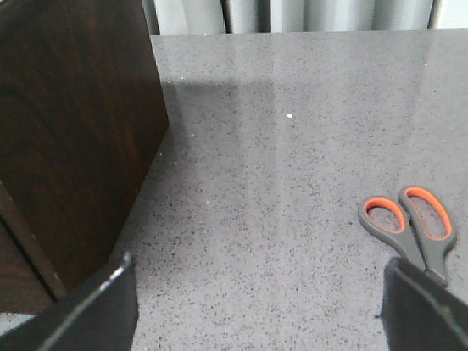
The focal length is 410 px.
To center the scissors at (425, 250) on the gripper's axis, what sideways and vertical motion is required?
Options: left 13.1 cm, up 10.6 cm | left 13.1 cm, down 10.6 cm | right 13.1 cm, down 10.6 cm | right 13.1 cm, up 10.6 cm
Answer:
right 13.1 cm, down 10.6 cm
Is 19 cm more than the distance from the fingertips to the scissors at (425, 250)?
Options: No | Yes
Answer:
No
